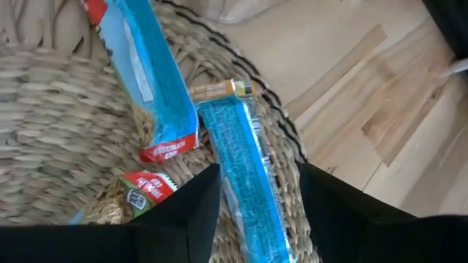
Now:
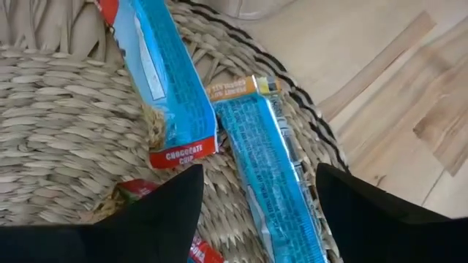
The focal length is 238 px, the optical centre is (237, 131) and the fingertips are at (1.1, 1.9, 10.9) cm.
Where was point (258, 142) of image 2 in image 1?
[235, 140]
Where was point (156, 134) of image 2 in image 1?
[147, 133]
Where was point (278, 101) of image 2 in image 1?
[253, 103]
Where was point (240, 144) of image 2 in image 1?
[220, 141]
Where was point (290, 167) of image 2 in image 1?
[261, 162]
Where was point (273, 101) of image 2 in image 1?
[248, 104]
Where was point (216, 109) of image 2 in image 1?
[198, 109]
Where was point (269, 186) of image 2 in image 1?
[243, 177]
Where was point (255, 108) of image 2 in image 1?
[233, 110]
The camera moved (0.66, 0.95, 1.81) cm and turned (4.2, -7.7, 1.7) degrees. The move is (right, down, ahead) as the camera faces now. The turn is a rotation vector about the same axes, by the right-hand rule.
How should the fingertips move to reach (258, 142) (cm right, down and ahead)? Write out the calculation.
Match in image 1: (235, 140)
Lens distortion: small
Corrected for the turn = (235, 140) rotated by (-4.2, 7.7, -1.7) degrees = (268, 157)
Disparity in y = 157 − 142 = 15 px
Pixels from centre = 157 − 131 = 26 px
Depth = (focal length × move down − pixels from centre × move ahead) ÷ disparity = (238 × 0.95 − 26 × 1.81) ÷ 15 = (226.1 − 47.06) ÷ 15 = 179.04 ÷ 15 = 11.9 cm
Right of the camera = (x − centre x) × depth ÷ focal length = (258 − 237) × 11.9 ÷ 238 = 1.1 cm
Down from the camera = (y − centre y) × depth ÷ focal length = (142 − 131) × 11.9 ÷ 238 = 0.6 cm
Offset = (right, down, depth) − fingertips = (1.1, 0.6, 11.9) − (1.1, 1.9, 10.9) = (0.0, -1.3, 1.0) cm
Would the fingertips close on that exact spot? maybe
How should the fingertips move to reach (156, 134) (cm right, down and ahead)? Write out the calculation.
Match in image 1: (147, 133)
Lens distortion: small
Corrected for the turn = (147, 133) rotated by (-4.2, 7.7, -1.7) degrees = (182, 152)
Disparity in x = 182 − 156 = 26 px
Pixels from centre = 182 − 237 = -55 px
Depth = (focal length × move right − pixels from centre × move ahead) ÷ disparity = (238 × 0.66 − (-55) × 1.81) ÷ 26 = (157.08 − (-99.55)) ÷ 26 = 256.63 ÷ 26 = 9.9 cm
Right of the camera = (x − centre x) × depth ÷ focal length = (156 − 237) × 9.9 ÷ 238 = -3.4 cm
Down from the camera = (y − centre y) × depth ÷ focal length = (134 − 131) × 9.9 ÷ 238 = 0.1 cm
Offset = (right, down, depth) − fingertips = (-3.4, 0.1, 9.9) − (1.1, 1.9, 10.9) = (-4.5, -1.8, -1.0) cm
Would the fingertips close on that exact spot? no
